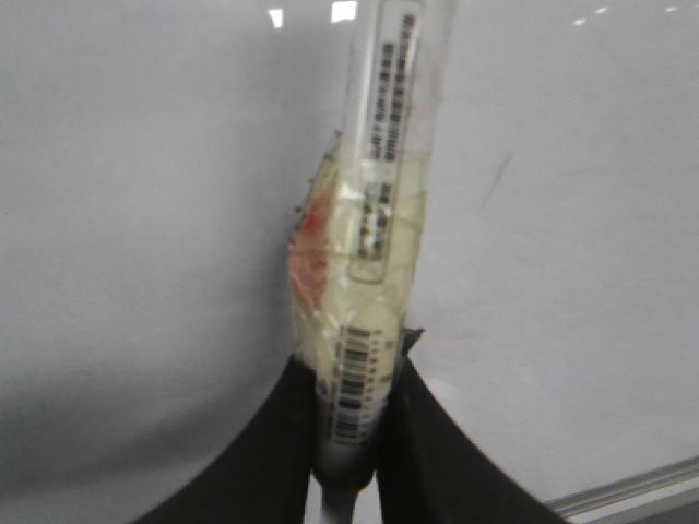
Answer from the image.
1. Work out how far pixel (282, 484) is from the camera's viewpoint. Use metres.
0.068 metres.
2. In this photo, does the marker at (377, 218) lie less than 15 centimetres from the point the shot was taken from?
Yes.
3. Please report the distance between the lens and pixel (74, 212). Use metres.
0.122 metres.
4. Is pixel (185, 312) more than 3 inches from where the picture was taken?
Yes.
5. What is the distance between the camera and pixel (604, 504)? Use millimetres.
201 millimetres.
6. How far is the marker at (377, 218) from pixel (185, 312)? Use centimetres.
7.2 centimetres.
